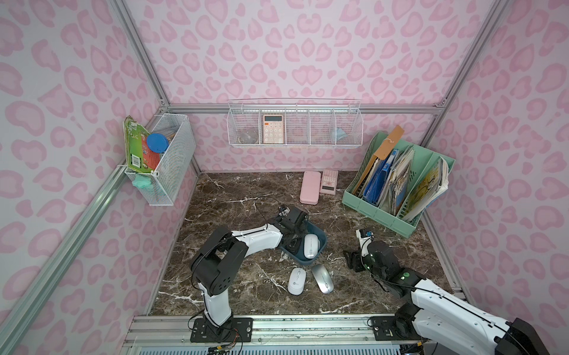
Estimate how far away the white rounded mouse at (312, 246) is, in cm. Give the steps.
Opposite edges: (312, 232), (312, 259)
Real span: about 11.3 cm
Apparent span = 259 - 232 = 27 px
Focal length: about 220 px
Depth = focal length * real span / apparent span = 220 * 11.3 / 27 = 92.1 cm
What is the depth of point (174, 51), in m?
0.82
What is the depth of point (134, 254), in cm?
79.4
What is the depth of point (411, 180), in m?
1.06
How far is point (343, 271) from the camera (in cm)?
87.4
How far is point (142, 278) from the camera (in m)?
0.83
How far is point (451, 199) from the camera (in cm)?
96.9
